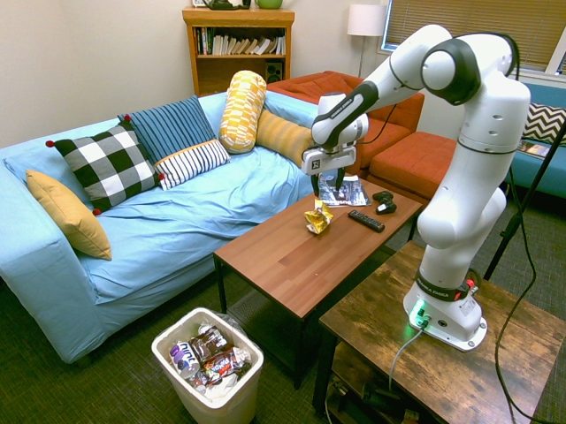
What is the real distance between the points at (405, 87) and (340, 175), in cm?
45.8
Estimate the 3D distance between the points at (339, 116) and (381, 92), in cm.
12.6
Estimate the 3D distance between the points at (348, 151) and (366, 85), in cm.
36.8
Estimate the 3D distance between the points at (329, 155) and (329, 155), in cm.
1.6
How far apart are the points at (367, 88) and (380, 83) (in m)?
0.031
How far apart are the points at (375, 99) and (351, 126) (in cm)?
15.7
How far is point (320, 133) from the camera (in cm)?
95.9
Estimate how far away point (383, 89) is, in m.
0.810
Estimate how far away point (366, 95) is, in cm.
82.6
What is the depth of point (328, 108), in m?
1.037
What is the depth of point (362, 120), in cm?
99.1
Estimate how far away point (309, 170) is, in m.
1.131
